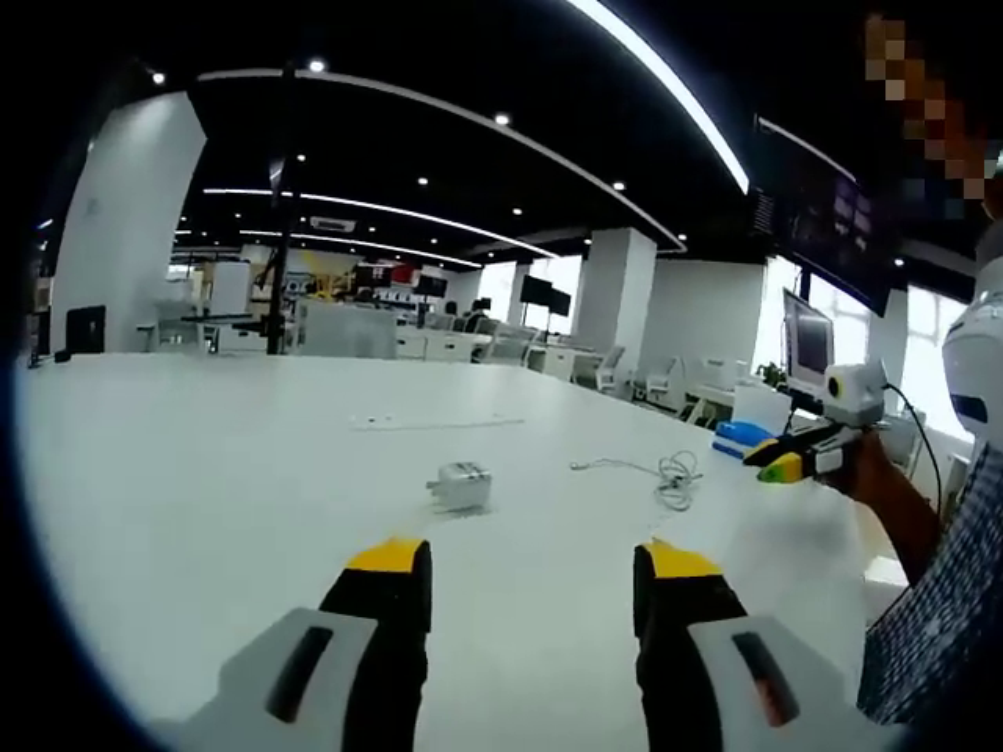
Set the gripper width for the charger adapter: how wide is it?
A: 0.114 meters B: 0.028 meters C: 0.056 meters
C

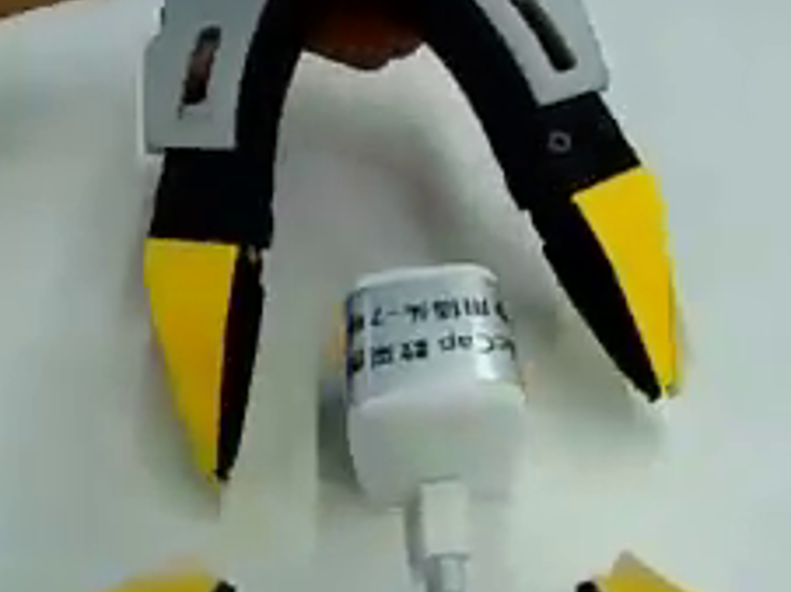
Set the gripper width for the adapter: how wide is it?
A: 0.082 meters B: 0.052 meters C: 0.034 meters
C

